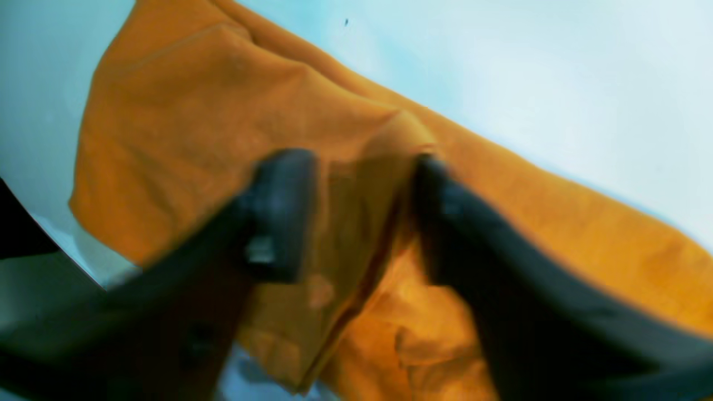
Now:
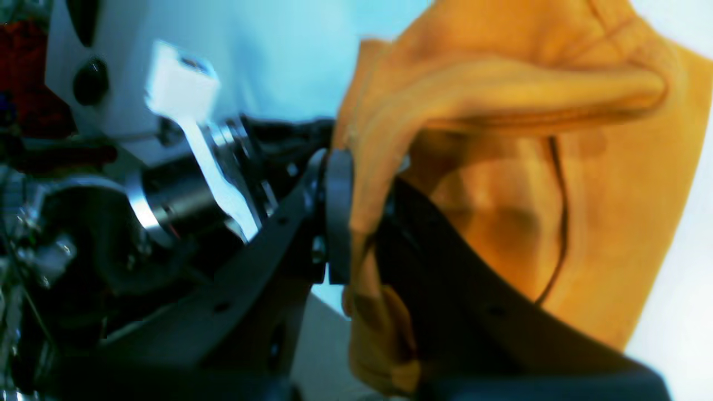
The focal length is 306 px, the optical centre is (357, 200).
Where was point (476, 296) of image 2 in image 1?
on the gripper
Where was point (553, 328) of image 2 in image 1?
on the gripper
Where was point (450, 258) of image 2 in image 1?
on the gripper
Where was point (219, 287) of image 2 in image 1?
on the gripper
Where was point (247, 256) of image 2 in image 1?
on the gripper
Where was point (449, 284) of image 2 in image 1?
on the gripper
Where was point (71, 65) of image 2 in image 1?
out of view
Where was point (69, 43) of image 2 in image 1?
out of view
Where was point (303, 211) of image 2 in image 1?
on the gripper
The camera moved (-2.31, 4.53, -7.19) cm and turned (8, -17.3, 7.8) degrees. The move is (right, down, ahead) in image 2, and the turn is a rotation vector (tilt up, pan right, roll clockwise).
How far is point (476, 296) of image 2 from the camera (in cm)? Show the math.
Same point in image 1: it moves with the camera, so can't triangulate
Estimated depth ≈ 6.0 cm
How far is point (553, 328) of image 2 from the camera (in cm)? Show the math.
Same point in image 1: it moves with the camera, so can't triangulate
Estimated depth ≈ 5.3 cm
